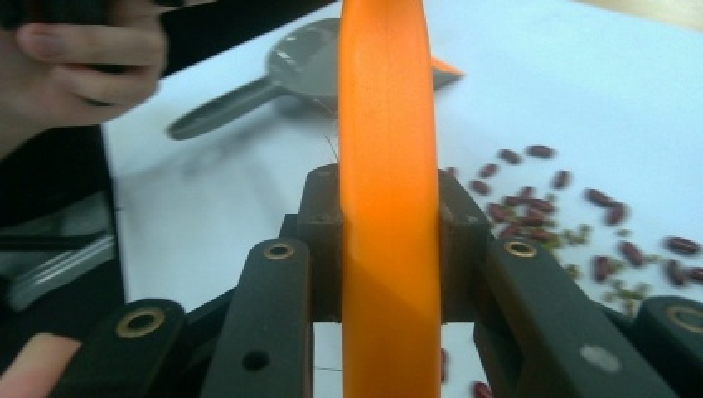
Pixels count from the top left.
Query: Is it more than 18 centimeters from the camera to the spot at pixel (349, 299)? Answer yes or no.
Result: no
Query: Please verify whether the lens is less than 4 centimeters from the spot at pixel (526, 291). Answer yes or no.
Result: no
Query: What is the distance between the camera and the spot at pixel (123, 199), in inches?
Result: 12.7 inches
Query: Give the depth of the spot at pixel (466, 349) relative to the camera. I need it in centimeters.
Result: 18.3 centimeters
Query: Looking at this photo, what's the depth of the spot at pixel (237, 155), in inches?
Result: 12.9 inches
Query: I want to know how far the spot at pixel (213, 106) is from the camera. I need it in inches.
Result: 12.8 inches
